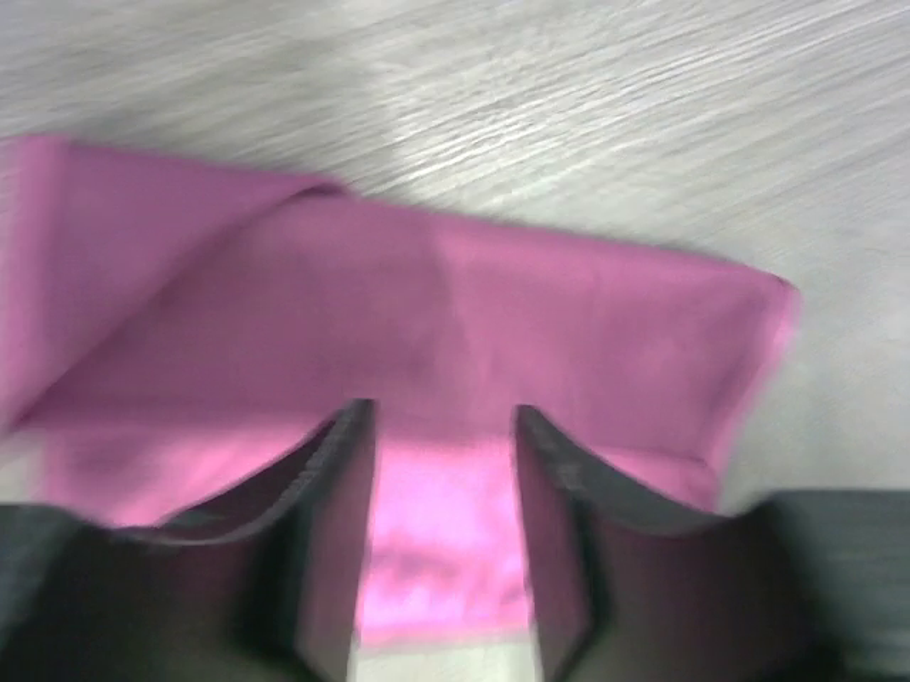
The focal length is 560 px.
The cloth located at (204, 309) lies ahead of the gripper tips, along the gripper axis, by 3 centimeters.
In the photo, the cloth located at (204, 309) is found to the left of the gripper.
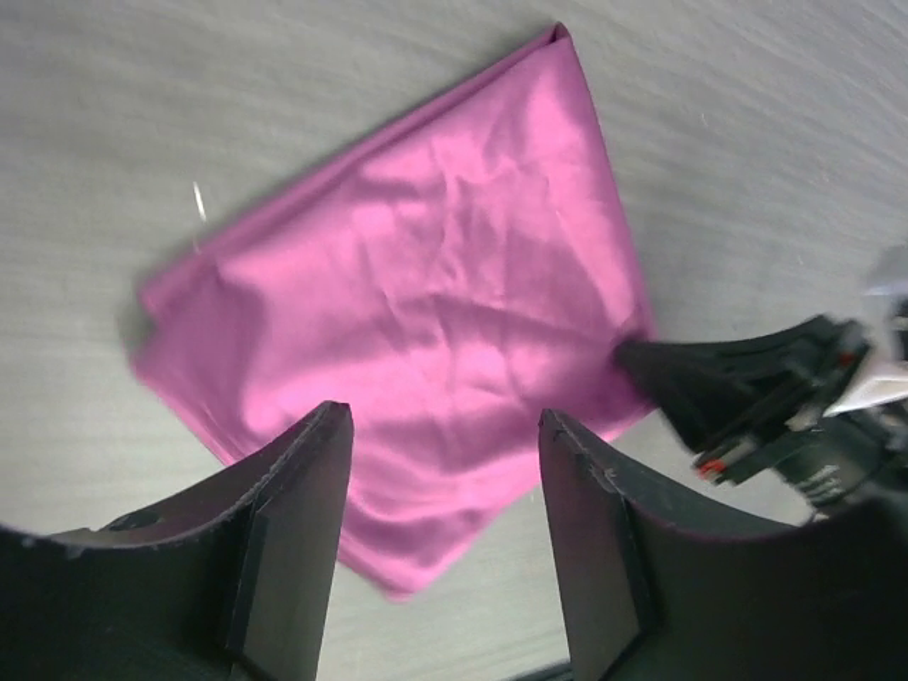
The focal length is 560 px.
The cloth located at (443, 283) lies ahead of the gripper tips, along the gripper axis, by 13 centimeters.
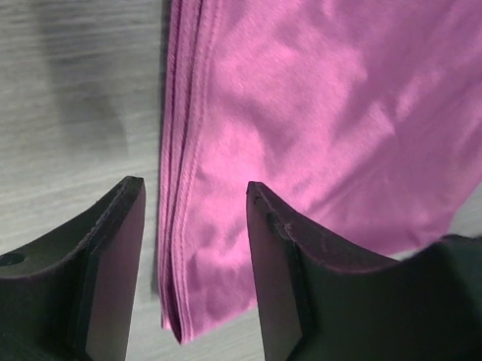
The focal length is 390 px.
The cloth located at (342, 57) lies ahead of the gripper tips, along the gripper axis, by 6 centimeters.
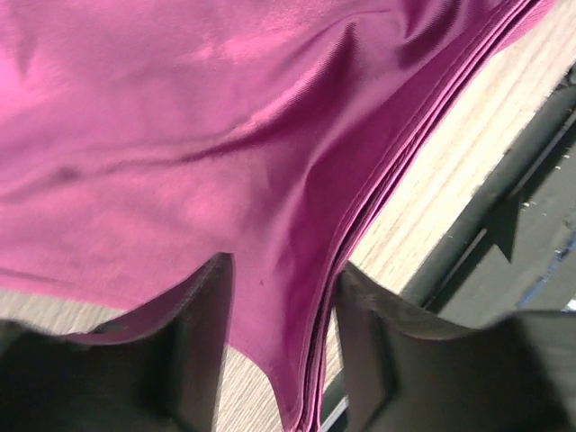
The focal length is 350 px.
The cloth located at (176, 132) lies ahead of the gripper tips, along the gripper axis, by 5 centimeters.
